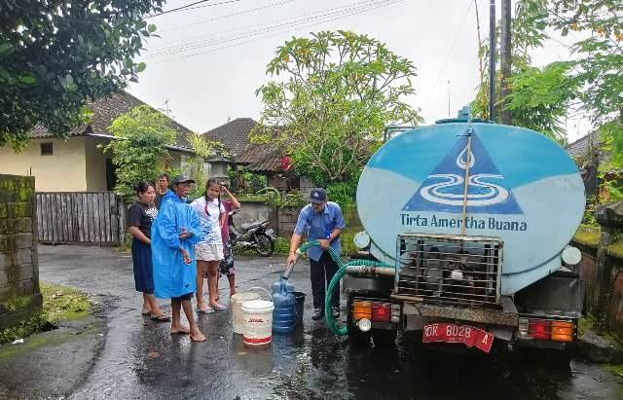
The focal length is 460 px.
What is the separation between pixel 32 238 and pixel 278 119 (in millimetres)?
7488

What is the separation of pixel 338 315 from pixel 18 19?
4.65m

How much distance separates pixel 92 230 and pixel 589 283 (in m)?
12.1

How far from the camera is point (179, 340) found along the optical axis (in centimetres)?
512

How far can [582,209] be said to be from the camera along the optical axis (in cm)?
369

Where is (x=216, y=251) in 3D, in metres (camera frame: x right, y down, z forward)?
(-1.27, 0.69, 6.17)

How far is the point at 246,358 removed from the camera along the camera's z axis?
456 centimetres

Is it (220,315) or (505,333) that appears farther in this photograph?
(220,315)

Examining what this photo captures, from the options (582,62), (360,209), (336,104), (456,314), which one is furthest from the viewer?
(336,104)

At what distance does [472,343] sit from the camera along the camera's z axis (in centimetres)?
354

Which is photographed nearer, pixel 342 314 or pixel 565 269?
pixel 565 269

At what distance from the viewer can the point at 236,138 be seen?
104ft

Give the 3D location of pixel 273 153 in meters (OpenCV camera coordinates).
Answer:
(-1.67, -2.03, 20.03)

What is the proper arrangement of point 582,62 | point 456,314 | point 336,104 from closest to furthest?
1. point 456,314
2. point 582,62
3. point 336,104

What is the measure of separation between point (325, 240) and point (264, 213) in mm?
7163

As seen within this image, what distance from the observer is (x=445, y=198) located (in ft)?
13.1

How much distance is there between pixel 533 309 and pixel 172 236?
3.58m

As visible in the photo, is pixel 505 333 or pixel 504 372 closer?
pixel 505 333

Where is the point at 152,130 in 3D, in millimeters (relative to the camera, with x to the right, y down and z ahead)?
(-4591, -1994, 13281)

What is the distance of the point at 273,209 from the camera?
12516 millimetres

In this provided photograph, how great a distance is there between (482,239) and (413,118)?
8160 millimetres

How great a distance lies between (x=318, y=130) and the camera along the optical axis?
1173 cm

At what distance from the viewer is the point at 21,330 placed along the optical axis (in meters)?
5.21
